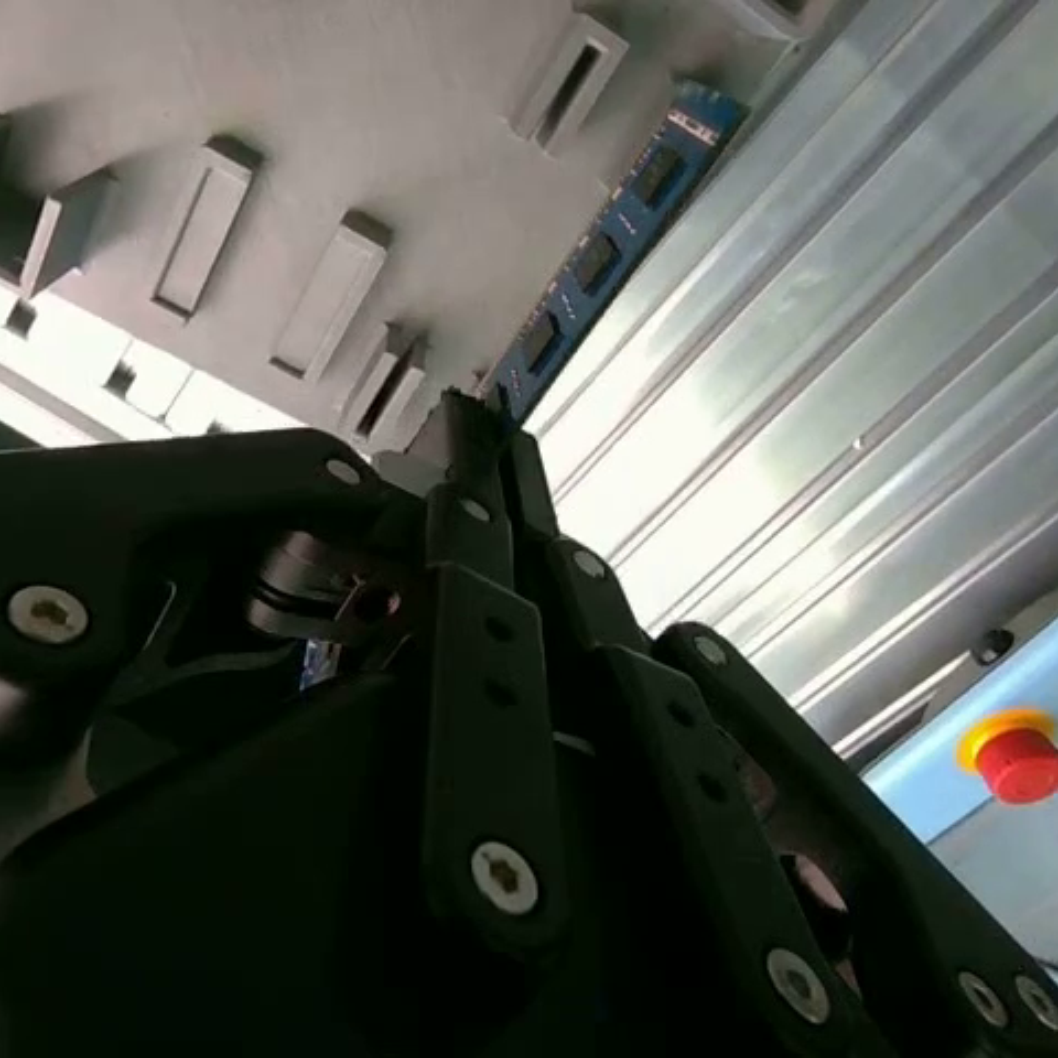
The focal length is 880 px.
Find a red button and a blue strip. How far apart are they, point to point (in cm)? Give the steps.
Red button: pixel (1021, 763), depth ≈ 32.2 cm
Blue strip: pixel (616, 232), depth ≈ 15.2 cm
Offset across the image ≈ 23.7 cm
Depth offset = 32.2 − 15.2 = 17.0 cm
Straight-line distance = √(offset across the image² + depth offset²) = √(23.7² + 17.0²) = 29.2 cm
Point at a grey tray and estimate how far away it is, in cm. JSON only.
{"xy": [373, 111], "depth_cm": 26.4}
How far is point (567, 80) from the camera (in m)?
0.245
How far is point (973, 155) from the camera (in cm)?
27.1
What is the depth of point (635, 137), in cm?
26.6
